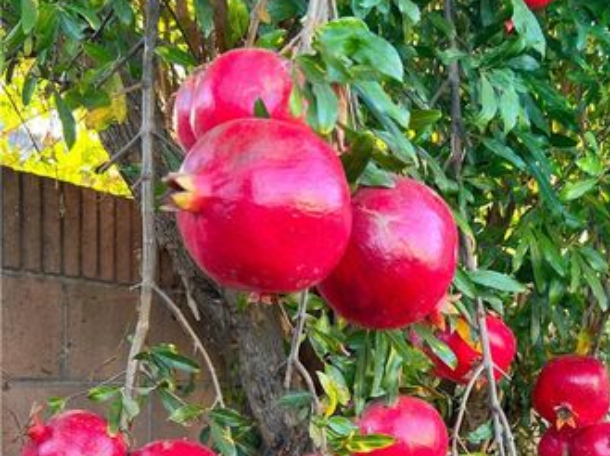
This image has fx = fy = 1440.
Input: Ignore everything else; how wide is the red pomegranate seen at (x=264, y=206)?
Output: about 3.8 inches
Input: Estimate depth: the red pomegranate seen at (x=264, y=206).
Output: about 29.1 inches
